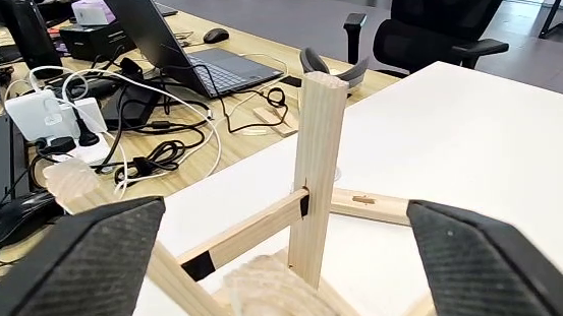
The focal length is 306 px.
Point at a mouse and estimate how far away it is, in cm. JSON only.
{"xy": [216, 36], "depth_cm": 111.9}
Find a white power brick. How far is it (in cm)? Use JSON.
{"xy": [36, 110], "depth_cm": 54.1}
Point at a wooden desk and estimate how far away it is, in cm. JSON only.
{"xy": [257, 43], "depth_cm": 108.7}
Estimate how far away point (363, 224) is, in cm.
43.9
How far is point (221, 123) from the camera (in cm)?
67.8
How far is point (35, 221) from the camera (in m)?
0.441
